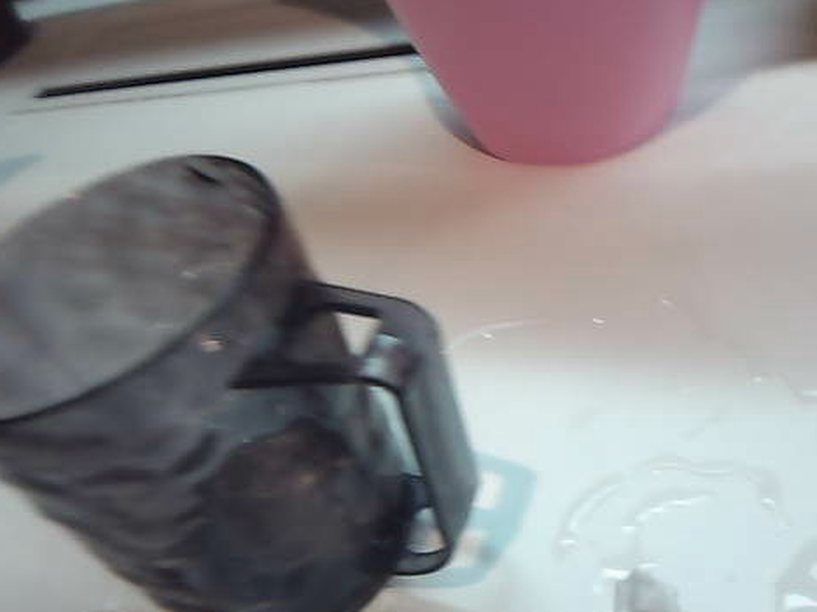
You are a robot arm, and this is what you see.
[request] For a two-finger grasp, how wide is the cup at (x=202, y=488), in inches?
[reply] about 2.8 in
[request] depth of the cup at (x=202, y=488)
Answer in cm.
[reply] about 15.2 cm
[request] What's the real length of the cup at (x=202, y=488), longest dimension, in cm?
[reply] about 12.4 cm
